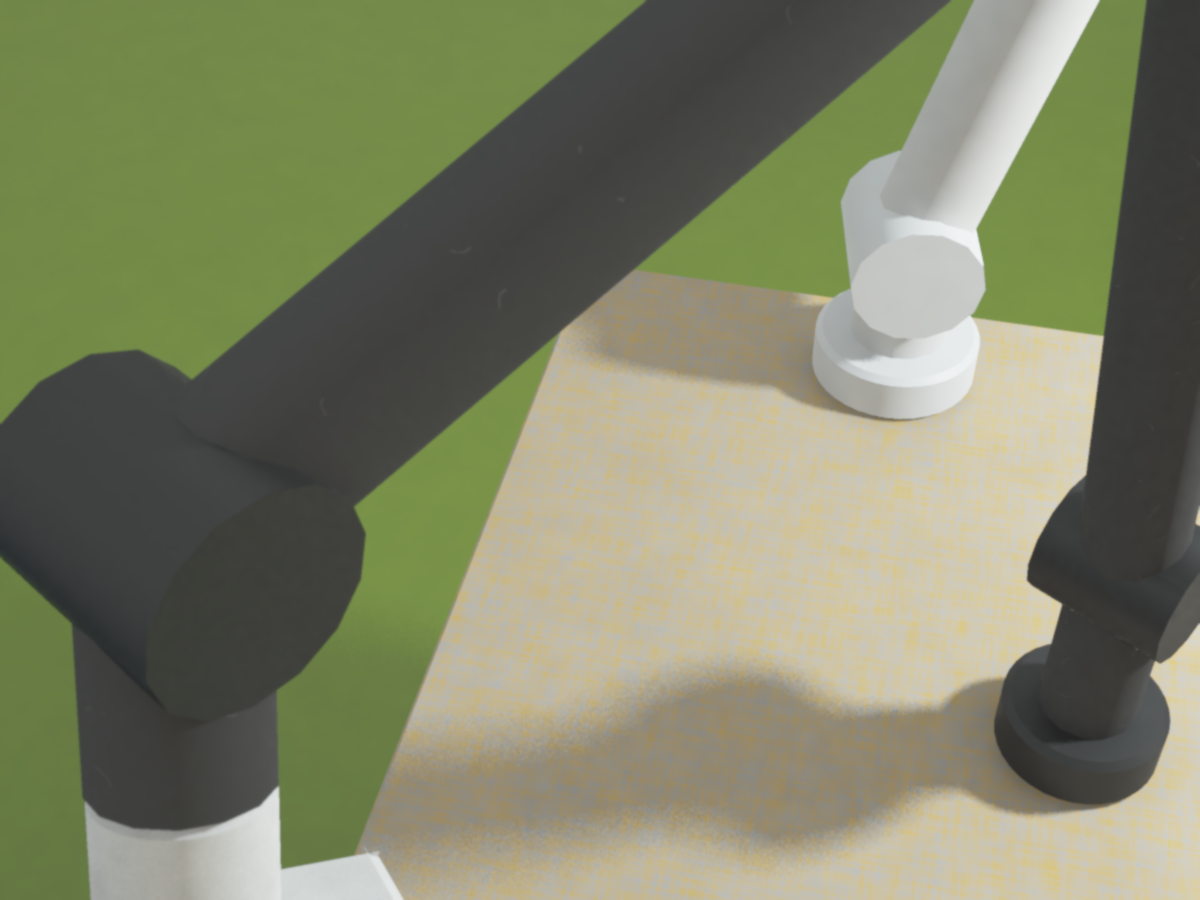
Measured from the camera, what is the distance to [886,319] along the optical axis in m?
1.05

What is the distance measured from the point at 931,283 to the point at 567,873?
0.42 metres

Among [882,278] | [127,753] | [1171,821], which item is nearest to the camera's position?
[127,753]

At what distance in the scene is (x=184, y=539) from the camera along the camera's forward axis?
1.266ft

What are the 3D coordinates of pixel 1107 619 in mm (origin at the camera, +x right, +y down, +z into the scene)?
(238, 79, 805)

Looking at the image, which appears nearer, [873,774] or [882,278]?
[873,774]

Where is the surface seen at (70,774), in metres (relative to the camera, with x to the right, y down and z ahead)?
(-0.541, 0.331, 1.757)

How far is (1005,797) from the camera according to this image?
2.926 ft

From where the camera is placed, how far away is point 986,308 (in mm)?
2303

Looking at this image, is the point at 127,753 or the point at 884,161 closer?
the point at 127,753

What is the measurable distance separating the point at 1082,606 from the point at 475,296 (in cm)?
49.1

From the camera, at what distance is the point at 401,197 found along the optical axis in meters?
2.49

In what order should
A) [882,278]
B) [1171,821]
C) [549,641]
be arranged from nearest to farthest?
[1171,821], [549,641], [882,278]

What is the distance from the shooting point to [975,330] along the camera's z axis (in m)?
1.11

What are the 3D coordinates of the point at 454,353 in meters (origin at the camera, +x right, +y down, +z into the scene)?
(-0.035, -0.023, 0.413)

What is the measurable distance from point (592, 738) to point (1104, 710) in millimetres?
264

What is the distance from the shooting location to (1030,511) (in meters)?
1.04

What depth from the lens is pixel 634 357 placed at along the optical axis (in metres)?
1.15

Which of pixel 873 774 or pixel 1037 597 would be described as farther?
pixel 1037 597

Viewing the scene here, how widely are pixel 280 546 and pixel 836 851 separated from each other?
53.4cm

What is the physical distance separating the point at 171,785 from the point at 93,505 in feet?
0.24

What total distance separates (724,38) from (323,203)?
2.12 m

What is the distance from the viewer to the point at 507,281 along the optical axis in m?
0.41
